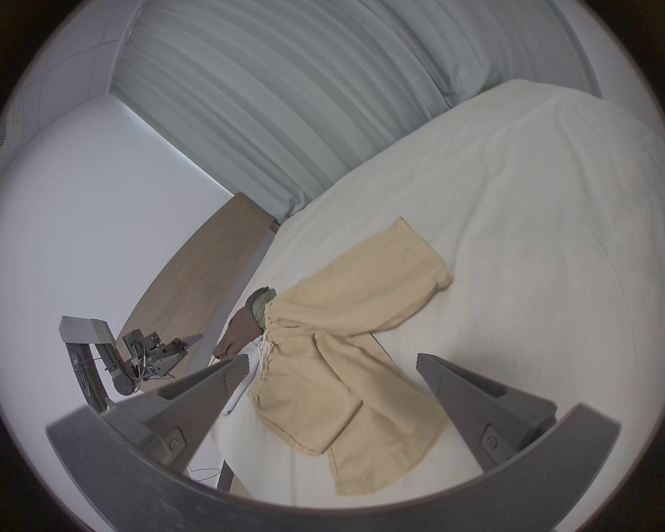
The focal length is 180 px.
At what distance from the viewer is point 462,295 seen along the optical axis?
19.8 cm

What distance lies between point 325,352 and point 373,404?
4.81 inches

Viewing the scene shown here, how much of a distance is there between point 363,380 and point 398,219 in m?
0.33

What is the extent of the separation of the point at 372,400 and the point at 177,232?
1383 mm

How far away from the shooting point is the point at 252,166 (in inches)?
45.10

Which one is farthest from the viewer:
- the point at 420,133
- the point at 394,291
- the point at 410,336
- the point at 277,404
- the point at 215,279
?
the point at 215,279

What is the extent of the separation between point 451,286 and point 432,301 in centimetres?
3.3

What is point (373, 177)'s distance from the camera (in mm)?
727

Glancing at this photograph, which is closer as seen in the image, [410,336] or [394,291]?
[410,336]

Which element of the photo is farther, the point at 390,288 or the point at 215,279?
the point at 215,279

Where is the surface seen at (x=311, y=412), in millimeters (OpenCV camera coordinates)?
(-31, 229, 236)

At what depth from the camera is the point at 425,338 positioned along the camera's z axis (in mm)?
204

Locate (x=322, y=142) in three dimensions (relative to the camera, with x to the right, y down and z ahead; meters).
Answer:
(-0.057, -0.797, 1.008)

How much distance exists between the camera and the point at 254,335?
52.9cm

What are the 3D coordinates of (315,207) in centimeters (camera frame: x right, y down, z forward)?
(-10.1, -37.1, 108.6)

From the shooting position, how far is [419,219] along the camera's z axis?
35.2 cm

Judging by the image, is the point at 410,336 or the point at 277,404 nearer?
the point at 410,336

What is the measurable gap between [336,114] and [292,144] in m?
0.35

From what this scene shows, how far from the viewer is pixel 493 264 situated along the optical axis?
0.605 feet

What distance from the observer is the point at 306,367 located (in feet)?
0.93

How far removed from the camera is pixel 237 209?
1277 millimetres

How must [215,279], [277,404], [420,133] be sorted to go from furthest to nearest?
[215,279] → [420,133] → [277,404]

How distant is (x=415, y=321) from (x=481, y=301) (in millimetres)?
90
